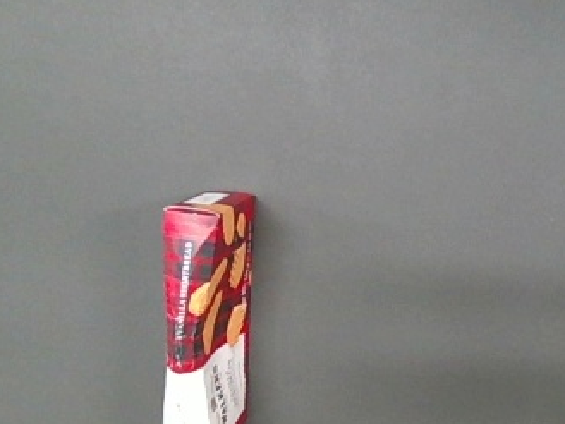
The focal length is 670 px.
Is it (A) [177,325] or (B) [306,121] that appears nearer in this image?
(A) [177,325]

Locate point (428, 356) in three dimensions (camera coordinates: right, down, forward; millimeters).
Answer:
(124, 122, 546)

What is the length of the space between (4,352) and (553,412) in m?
0.476

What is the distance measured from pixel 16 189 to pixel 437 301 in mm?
351

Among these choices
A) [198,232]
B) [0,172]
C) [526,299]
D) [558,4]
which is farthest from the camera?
[0,172]

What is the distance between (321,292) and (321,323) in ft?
0.089

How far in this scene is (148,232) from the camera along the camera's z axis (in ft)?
1.846

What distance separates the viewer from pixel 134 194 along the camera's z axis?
555 millimetres

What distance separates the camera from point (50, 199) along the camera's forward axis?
566mm

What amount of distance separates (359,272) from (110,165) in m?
0.215

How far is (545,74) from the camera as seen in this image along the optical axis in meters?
0.496

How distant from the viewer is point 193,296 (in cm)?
45.3

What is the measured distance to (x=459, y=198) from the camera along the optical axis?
521 millimetres

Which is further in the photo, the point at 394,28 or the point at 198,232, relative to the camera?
the point at 394,28

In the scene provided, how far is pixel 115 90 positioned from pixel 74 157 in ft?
0.207

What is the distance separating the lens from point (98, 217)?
56.2 cm

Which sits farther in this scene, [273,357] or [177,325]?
[273,357]

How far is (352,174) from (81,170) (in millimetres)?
215

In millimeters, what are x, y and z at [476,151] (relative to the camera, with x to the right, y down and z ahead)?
(152, -47, 513)

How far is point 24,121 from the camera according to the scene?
559 millimetres

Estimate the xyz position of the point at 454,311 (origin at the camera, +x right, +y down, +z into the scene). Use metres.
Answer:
(0.143, 0.083, 0.537)

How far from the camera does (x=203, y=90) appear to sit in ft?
1.758

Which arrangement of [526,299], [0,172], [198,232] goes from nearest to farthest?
1. [198,232]
2. [526,299]
3. [0,172]
